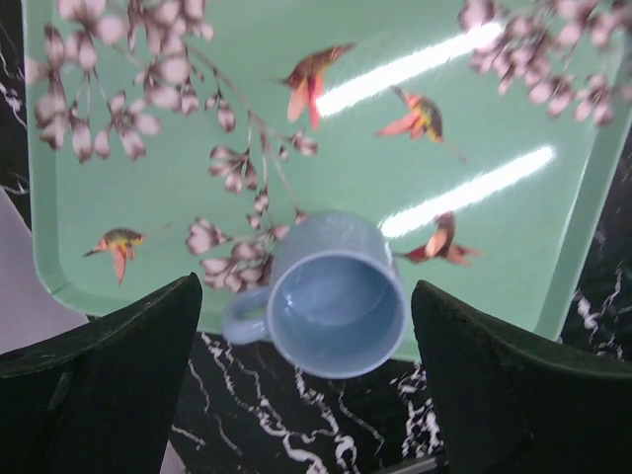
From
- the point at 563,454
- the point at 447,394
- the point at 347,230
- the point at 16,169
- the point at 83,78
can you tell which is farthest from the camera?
the point at 16,169

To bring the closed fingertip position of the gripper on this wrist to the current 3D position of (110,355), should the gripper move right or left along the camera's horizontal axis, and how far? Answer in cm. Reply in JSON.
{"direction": "left", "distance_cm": 4.1}

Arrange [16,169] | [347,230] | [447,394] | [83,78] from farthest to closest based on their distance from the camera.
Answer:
1. [16,169]
2. [83,78]
3. [347,230]
4. [447,394]

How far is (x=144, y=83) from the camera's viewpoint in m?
0.295

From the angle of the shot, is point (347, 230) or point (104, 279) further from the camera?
point (104, 279)

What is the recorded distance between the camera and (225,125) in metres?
0.301

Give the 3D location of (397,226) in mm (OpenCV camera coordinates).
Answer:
(73, -11, 318)

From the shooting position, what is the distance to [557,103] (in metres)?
0.291

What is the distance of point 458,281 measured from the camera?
32.9 centimetres

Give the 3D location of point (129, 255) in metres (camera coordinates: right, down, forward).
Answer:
(-0.153, 0.013, 0.330)

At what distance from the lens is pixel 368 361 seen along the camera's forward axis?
0.257 meters

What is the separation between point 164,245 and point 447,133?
24.7 cm

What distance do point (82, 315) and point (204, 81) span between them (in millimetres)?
235

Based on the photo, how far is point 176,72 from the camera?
0.961ft

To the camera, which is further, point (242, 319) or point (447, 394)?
point (242, 319)

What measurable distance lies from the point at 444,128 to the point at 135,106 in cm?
24.0

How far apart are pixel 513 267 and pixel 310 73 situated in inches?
9.01

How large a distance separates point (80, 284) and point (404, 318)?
10.96 inches

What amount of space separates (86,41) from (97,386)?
0.303 metres

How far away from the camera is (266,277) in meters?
0.332

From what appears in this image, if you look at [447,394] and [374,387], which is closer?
[447,394]

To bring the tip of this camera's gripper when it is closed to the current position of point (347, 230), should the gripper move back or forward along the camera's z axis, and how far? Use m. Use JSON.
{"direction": "forward", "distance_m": 0.125}

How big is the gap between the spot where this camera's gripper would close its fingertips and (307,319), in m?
0.187

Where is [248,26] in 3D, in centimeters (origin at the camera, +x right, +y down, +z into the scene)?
(-4.5, -15.8, 28.4)

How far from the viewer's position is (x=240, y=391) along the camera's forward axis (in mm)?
367

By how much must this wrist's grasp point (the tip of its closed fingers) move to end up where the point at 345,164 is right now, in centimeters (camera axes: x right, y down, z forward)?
(3.0, -7.8, 15.7)

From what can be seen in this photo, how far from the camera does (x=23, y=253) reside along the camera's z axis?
13.05 inches
